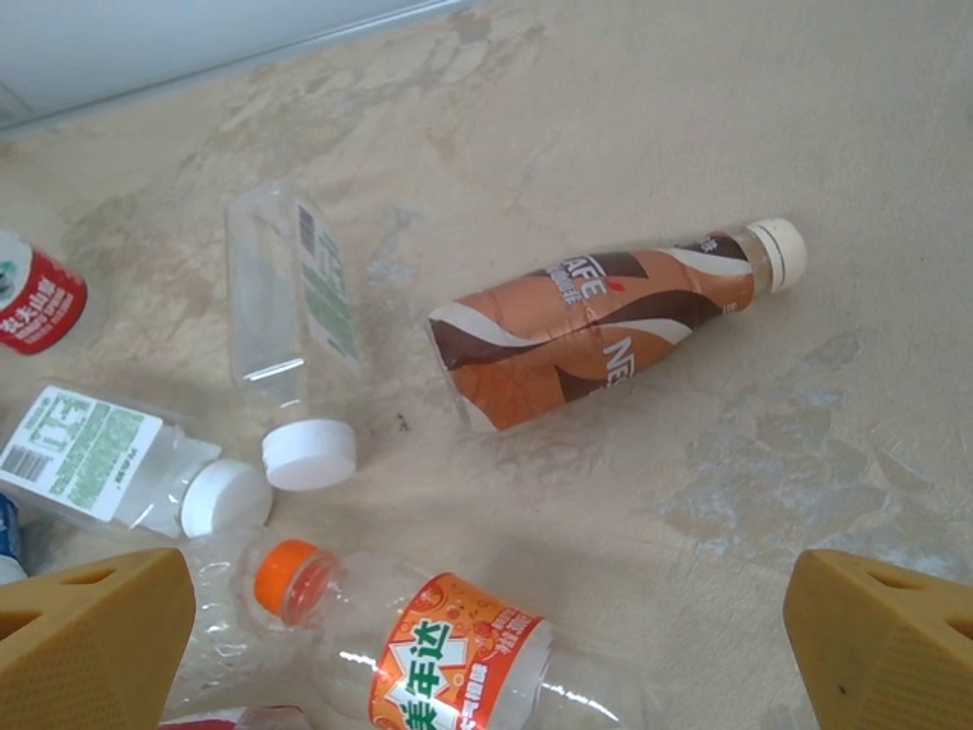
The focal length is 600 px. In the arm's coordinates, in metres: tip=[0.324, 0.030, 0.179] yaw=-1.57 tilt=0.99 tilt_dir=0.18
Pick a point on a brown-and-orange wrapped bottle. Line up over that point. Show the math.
Brown-and-orange wrapped bottle: at (601, 327)
Spot straight below the gripper: (598, 645)
Offset right in the image ≈ 0.016 m
Offset up in the image ≈ 0.111 m
Image right, in the arm's axes = (cos(yaw), sin(yaw)) = (cos(-1.57), sin(-1.57)) = (0.001, -1.000)
Image up, in the arm's axes = (-sin(yaw), cos(yaw)) = (1.000, 0.001)
Move = offset right × image right + offset up × image up = 0.016 × (0.001, -1.000) + 0.111 × (1.000, 0.001) = (0.111, -0.016) m
Target = tip + move = (0.324, 0.030) + (0.111, -0.016) = (0.435, 0.014) m
Distance to move = √(0.111² + (-0.016)²) = 0.112 m
Lined up to begin with (within 0.02 m)? 0.112 ≥ 0.02, so no
